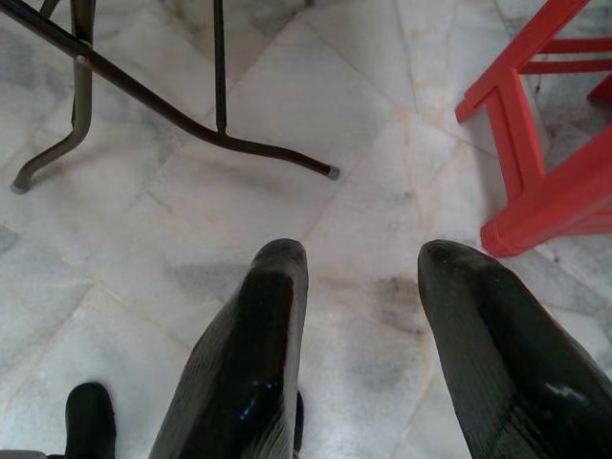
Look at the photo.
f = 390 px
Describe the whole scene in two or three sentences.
Two dark gripper fingers reach in from the bottom of the view, above a pale marble-look floor with grey and tan patches. Thin dark metal furniture legs stand at the upper left, and part of a red stool or chair is at the right. The dark tip of what looks like a shoe shows at the lower left.

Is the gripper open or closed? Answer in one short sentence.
The gripper is open.

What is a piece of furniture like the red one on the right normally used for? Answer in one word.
Sitting

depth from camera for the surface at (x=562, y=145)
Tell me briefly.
About 827 millimeters.

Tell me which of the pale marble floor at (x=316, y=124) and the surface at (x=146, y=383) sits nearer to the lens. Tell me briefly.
Going with the surface at (x=146, y=383).

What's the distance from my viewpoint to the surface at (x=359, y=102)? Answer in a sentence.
I'd estimate 855 millimeters.

